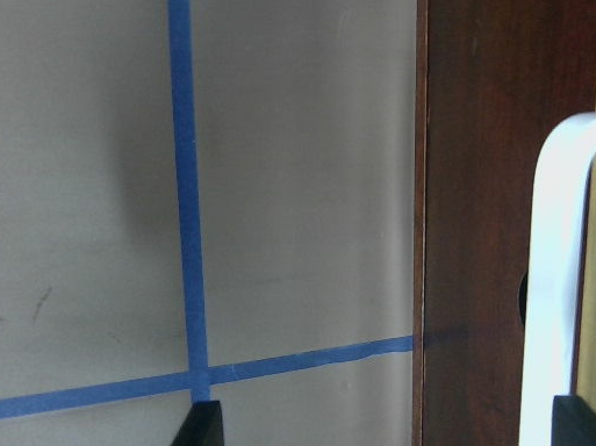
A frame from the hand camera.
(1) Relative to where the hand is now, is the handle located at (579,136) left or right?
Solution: Right.
